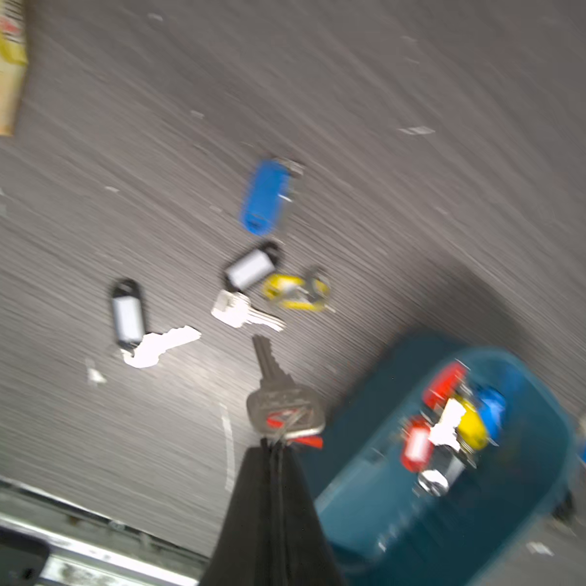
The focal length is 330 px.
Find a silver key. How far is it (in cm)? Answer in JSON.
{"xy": [234, 312], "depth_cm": 24.7}
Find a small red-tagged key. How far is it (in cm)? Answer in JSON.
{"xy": [416, 452], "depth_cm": 29.7}
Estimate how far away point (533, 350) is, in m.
0.302
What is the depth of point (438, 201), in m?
0.257
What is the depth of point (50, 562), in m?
0.261
